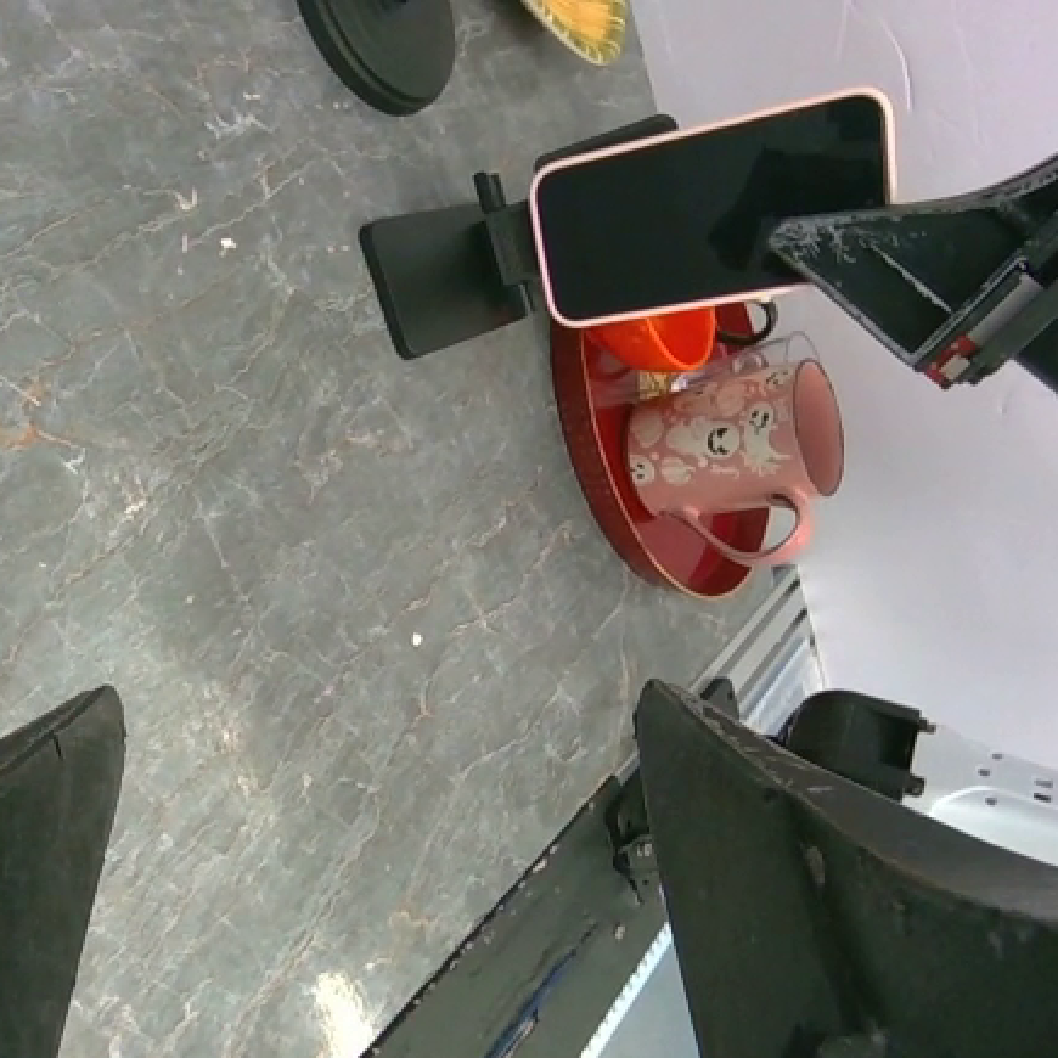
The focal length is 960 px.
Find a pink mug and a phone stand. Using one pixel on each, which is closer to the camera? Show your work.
Pink mug: at (747, 439), depth ~ 57.7 cm
Phone stand: at (456, 268), depth ~ 51.9 cm
Compare the depths: 51.9 < 57.7
Answer: phone stand
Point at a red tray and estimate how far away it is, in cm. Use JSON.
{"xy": [660, 548], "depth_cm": 66.5}
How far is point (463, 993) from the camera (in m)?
0.472
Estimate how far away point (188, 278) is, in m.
0.391
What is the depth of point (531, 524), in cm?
56.0
